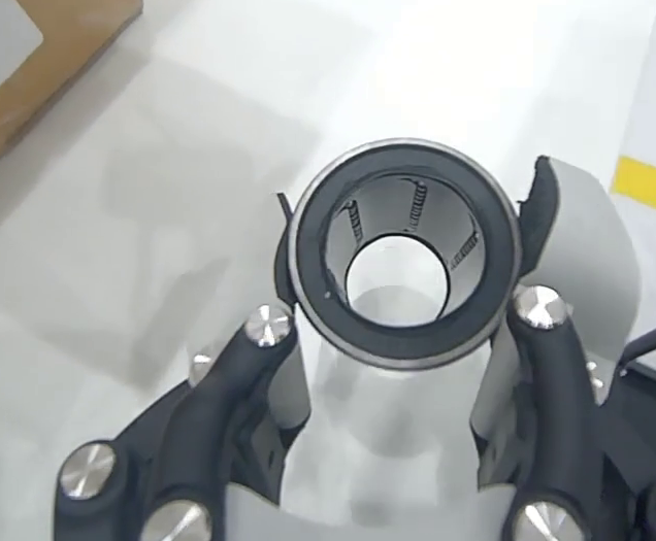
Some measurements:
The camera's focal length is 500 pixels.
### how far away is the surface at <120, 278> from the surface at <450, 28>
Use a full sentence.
A string stretched from the surface at <450, 28> to the surface at <120, 278> would measure 0.225 metres.

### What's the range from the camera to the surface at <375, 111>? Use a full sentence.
The camera is separated from the surface at <375, 111> by 0.259 metres.

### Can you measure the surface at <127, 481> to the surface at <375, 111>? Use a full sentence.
The distance of the surface at <127, 481> from the surface at <375, 111> is about 0.220 metres.

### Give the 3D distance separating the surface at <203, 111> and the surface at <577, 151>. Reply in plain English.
Straight-line distance, the surface at <203, 111> to the surface at <577, 151>: 0.202 metres.

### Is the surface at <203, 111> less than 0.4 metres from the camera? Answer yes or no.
Yes.

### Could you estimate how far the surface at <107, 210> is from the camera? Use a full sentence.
The camera is separated from the surface at <107, 210> by 0.252 metres.

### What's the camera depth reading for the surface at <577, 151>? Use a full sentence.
The distance from the camera to the surface at <577, 151> is 0.243 metres.

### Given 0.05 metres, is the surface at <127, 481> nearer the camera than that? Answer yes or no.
No.

